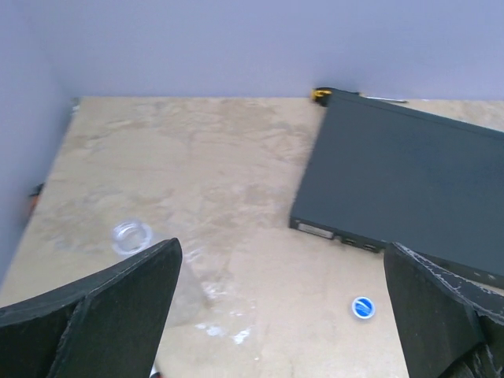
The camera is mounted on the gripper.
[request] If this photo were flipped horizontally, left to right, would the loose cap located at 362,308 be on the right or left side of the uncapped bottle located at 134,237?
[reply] left
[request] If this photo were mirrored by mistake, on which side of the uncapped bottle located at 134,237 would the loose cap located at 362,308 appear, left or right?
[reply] left
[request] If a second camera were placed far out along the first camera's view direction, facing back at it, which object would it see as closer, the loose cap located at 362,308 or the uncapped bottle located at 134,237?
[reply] the loose cap
